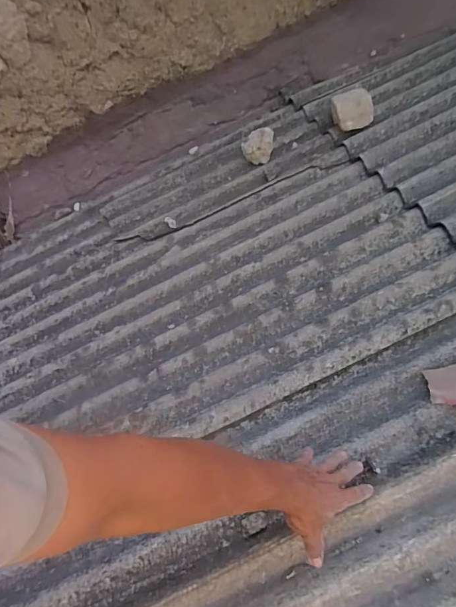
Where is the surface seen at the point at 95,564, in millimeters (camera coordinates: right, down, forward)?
(-214, 422, 637)

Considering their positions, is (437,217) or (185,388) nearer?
(185,388)

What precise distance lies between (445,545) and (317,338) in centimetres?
37.0

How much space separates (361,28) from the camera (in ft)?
4.723

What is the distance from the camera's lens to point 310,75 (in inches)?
53.82

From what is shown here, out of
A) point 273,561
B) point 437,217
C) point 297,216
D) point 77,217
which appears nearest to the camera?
point 273,561

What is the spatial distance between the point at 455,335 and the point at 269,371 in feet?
1.079

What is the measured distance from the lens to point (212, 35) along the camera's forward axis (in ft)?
4.230

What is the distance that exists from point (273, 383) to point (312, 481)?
24.7 cm

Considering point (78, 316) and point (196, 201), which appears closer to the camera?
point (78, 316)

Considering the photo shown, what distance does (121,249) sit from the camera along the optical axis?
1113 millimetres

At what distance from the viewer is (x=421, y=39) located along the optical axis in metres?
1.287

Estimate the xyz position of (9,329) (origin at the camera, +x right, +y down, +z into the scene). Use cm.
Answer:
(-57.2, 7.0, 106.7)

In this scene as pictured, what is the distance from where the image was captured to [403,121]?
1.077 meters

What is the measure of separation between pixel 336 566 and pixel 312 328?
1.285 ft

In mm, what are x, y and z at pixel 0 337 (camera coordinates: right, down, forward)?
(-594, 91, 1062)

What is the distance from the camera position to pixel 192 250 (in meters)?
1.028

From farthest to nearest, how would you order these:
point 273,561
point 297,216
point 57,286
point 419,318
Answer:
point 57,286 → point 297,216 → point 419,318 → point 273,561

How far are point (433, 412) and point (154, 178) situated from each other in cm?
97.0

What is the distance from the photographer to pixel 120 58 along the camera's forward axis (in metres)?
1.240

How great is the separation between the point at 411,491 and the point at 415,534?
57 millimetres

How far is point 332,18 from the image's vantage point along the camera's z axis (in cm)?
141.6

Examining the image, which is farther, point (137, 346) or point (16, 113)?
point (16, 113)
